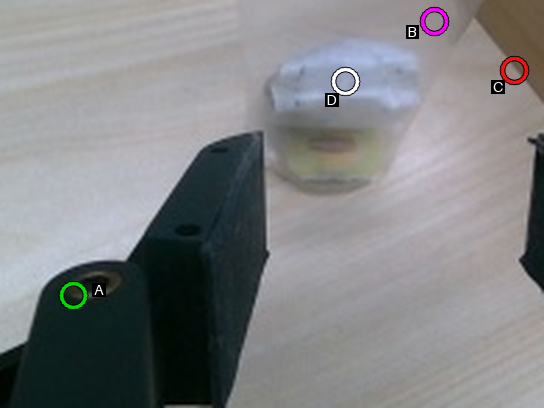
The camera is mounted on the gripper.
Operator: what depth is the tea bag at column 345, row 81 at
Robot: approximately 133 mm
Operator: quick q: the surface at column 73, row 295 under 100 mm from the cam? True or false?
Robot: true
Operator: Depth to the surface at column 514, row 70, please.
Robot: approximately 217 mm
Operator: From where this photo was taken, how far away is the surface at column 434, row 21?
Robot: approximately 113 mm
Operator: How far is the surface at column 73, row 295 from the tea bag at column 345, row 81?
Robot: approximately 82 mm
